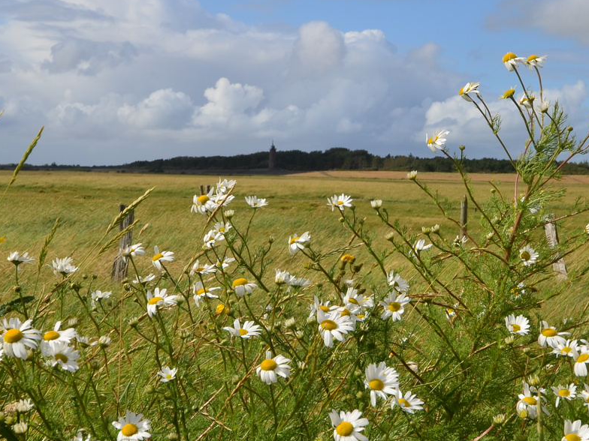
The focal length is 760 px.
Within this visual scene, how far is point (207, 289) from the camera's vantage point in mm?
3264

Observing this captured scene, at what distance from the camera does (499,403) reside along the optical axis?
2.68 meters

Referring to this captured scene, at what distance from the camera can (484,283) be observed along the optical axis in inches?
120

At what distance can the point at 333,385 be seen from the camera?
8.85 feet

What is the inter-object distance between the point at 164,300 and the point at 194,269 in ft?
0.98

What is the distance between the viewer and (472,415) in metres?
2.63

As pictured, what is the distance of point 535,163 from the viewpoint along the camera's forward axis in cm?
319

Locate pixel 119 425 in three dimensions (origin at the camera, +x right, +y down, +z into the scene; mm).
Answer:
(-488, 573, 2103)

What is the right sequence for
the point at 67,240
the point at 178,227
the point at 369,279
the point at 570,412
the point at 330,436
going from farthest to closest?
the point at 178,227
the point at 67,240
the point at 369,279
the point at 570,412
the point at 330,436

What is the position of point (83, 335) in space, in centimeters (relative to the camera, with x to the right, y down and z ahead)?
(-103, 56, 369)

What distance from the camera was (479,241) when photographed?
3.40 meters

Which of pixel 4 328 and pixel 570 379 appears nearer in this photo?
pixel 4 328

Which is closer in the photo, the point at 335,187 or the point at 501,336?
the point at 501,336

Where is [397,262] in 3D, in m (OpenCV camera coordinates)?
(1.12, 0.46, 8.21)

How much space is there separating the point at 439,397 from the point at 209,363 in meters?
1.36

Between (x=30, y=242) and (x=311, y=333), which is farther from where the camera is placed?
(x=30, y=242)

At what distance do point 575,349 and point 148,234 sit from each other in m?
13.9

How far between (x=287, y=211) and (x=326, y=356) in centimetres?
2587

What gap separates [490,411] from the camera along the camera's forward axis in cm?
262

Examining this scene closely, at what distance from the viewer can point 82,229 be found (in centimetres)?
1727

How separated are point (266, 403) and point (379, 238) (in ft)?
31.7

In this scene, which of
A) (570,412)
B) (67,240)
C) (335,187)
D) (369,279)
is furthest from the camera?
(335,187)

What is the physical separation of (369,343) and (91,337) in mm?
1841
